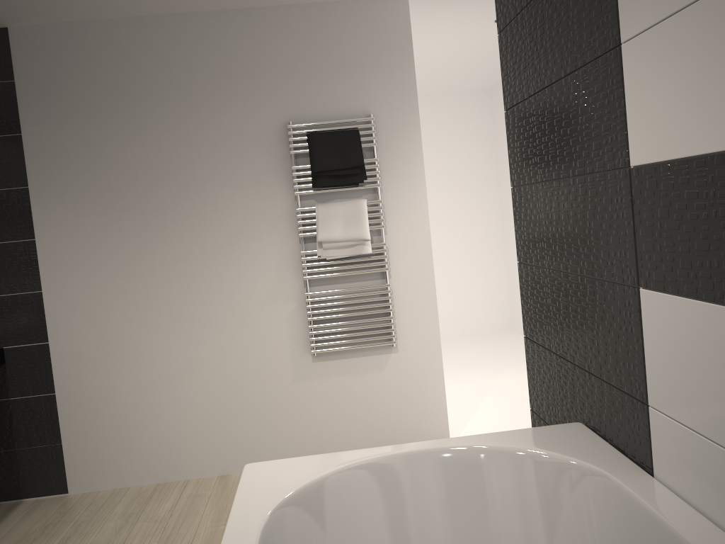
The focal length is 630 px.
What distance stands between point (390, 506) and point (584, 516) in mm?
505

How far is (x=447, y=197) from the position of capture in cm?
653

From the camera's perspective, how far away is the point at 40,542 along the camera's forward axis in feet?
9.56

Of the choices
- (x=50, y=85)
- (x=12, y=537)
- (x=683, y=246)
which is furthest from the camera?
(x=50, y=85)

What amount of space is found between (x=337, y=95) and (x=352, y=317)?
1227mm

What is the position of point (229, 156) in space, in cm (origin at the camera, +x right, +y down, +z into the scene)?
(-72, -52, 341)

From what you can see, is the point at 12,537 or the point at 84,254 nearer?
the point at 12,537

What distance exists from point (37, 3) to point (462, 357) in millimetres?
4207

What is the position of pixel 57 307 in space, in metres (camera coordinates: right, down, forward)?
(-1.64, 0.30, 3.38)

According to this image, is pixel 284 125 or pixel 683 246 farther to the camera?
pixel 284 125

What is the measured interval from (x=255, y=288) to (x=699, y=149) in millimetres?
2611

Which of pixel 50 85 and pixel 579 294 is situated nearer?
pixel 579 294

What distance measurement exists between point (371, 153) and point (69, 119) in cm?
162

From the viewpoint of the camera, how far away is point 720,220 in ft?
3.75

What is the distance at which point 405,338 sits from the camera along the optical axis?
3.53 meters

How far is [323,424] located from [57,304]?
5.21ft

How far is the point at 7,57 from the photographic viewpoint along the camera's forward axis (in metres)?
3.30

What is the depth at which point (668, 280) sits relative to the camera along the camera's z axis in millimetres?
1334

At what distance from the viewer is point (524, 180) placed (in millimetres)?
2175

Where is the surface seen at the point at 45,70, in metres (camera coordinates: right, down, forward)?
(-1.67, -0.96, 3.32)

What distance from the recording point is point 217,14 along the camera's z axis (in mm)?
3365

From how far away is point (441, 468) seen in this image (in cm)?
178

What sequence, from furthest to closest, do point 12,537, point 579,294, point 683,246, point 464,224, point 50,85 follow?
point 464,224
point 50,85
point 12,537
point 579,294
point 683,246
